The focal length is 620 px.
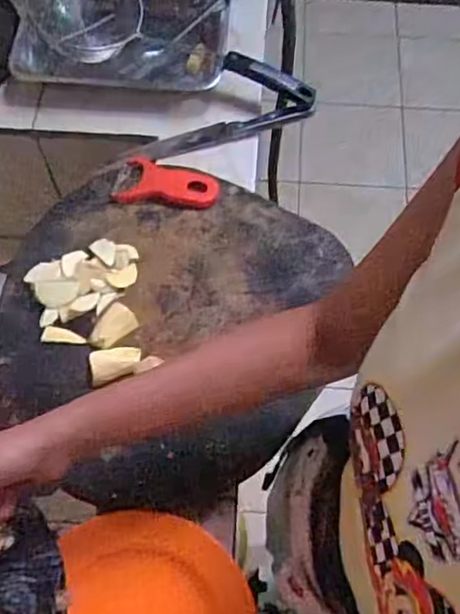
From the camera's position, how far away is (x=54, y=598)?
480mm

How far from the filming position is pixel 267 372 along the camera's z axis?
44.9 centimetres

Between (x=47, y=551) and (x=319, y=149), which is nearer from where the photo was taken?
(x=47, y=551)

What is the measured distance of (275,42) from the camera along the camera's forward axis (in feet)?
3.480

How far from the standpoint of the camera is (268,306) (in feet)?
2.065

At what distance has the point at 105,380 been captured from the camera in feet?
1.952

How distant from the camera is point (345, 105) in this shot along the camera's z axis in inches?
71.85

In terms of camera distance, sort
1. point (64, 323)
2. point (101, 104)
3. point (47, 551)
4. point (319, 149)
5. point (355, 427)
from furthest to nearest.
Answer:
point (319, 149), point (101, 104), point (64, 323), point (47, 551), point (355, 427)

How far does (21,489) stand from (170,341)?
22.8 cm

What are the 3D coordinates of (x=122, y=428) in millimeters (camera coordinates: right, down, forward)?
(-76, 85, 431)

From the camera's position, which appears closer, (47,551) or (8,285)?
(47,551)

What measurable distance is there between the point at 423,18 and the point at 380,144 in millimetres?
547

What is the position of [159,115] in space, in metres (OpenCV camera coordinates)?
(-0.092, -0.249, 0.800)

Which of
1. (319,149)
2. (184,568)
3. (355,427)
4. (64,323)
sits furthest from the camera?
(319,149)

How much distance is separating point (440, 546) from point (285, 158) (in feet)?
5.138

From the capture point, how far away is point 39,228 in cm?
66.3

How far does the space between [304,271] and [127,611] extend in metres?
0.366

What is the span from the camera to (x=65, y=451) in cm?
42.1

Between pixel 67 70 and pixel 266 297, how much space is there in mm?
460

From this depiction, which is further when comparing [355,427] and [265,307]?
[265,307]

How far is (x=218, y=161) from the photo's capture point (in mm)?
796

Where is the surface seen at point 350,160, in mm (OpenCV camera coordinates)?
(339, -413, 1738)

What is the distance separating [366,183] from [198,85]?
95.6cm
